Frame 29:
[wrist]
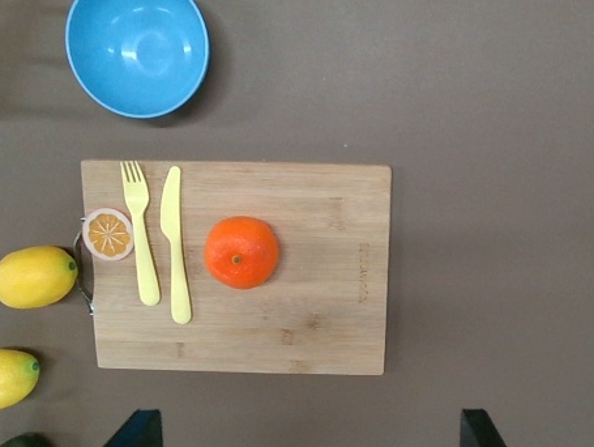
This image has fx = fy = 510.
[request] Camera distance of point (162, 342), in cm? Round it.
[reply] Approximately 59 centimetres.
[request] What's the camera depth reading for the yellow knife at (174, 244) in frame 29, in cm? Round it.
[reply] Approximately 57 centimetres.
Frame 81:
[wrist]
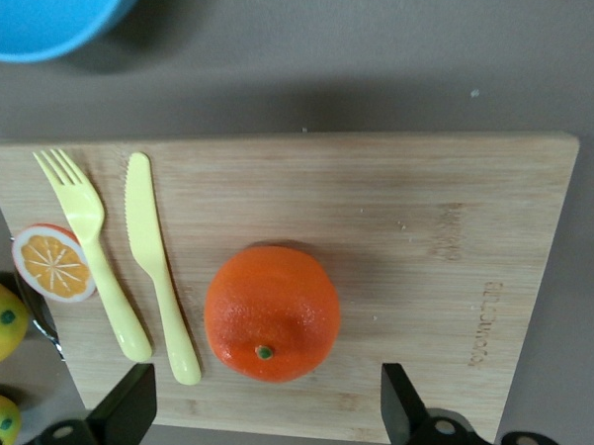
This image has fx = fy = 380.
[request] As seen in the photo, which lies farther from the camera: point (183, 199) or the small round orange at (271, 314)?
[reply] Point (183, 199).
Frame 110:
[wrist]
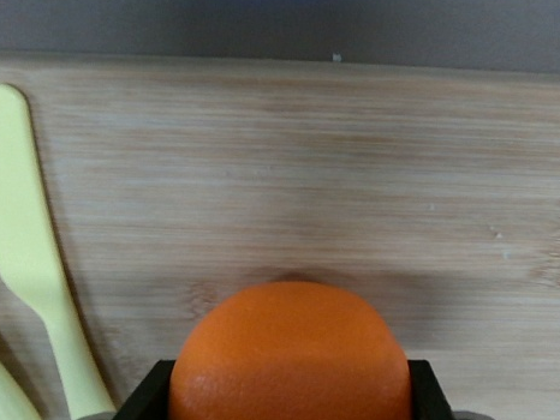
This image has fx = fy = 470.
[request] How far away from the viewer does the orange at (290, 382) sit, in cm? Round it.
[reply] Approximately 12 centimetres.
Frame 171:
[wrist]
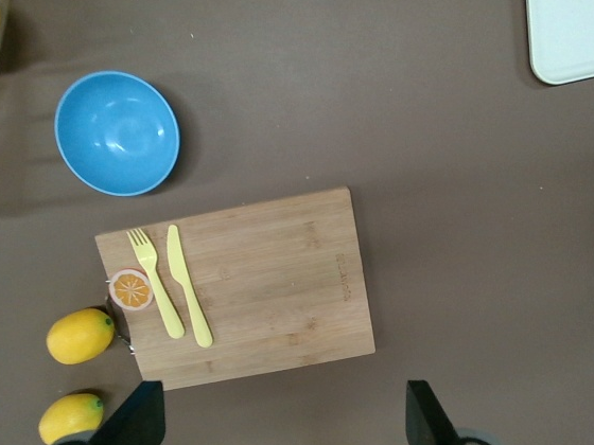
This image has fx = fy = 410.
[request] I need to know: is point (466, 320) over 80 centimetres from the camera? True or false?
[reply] False.
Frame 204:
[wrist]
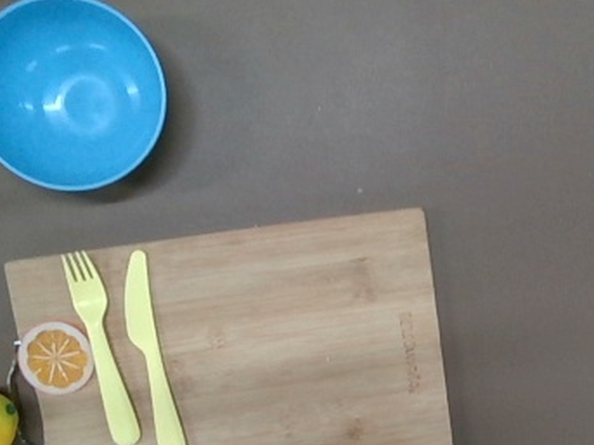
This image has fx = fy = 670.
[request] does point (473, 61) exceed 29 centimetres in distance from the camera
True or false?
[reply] True.
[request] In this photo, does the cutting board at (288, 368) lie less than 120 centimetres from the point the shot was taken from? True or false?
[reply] True.
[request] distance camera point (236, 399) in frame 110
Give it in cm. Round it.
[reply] Approximately 12 centimetres.
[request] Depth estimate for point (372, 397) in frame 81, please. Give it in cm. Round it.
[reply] Approximately 28 centimetres.
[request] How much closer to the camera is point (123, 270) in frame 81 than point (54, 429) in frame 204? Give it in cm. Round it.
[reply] 31 centimetres.
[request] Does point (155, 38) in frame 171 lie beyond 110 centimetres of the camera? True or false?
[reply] False.
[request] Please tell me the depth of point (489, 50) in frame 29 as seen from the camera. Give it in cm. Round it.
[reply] Approximately 51 centimetres.
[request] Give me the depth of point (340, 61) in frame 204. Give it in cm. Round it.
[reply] Approximately 55 centimetres.
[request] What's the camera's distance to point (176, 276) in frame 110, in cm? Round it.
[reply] Approximately 16 centimetres.
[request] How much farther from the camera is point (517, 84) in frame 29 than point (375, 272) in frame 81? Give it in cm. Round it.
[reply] 28 centimetres.
